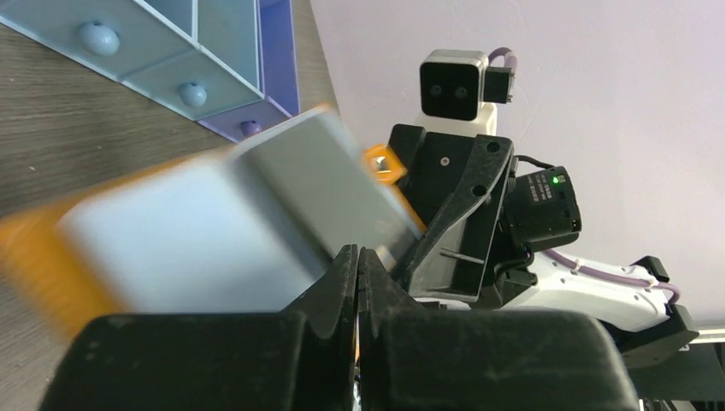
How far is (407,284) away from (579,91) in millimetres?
673

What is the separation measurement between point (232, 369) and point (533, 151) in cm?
77.1

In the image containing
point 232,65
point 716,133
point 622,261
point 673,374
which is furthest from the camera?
point 673,374

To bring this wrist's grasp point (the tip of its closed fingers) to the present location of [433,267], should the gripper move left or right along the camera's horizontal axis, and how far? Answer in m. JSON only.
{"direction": "right", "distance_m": 0.039}

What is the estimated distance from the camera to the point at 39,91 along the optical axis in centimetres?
21.5

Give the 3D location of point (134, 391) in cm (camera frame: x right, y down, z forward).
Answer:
(-1.9, 1.5, 3.0)

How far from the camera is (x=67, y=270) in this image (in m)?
0.126

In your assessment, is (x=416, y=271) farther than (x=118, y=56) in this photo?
No

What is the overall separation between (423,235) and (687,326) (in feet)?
1.250

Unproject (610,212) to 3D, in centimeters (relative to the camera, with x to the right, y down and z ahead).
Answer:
(48.7, 1.3, 71.8)

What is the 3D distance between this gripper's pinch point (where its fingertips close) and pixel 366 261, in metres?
0.031

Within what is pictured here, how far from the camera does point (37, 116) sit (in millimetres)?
211

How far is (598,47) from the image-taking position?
0.640 meters

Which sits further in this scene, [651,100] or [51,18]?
[651,100]

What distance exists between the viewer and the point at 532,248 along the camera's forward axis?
313 mm

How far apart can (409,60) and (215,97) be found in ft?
1.619

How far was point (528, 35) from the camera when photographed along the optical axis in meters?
0.655

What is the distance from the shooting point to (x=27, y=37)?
0.215m

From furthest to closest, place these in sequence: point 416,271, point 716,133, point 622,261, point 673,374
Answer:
point 673,374 → point 622,261 → point 716,133 → point 416,271

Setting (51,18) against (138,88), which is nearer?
(51,18)

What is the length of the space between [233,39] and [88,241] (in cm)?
26.2

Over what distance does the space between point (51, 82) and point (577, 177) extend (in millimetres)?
778

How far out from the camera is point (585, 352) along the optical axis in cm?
3.2

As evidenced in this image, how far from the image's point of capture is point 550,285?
359 millimetres

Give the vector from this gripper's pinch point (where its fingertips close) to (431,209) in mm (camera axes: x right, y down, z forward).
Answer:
(47, -16, 87)

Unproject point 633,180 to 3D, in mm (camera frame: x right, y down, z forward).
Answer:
(513, -49, 693)

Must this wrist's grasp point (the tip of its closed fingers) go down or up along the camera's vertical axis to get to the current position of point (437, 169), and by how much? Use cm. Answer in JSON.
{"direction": "up", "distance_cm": 4.2}
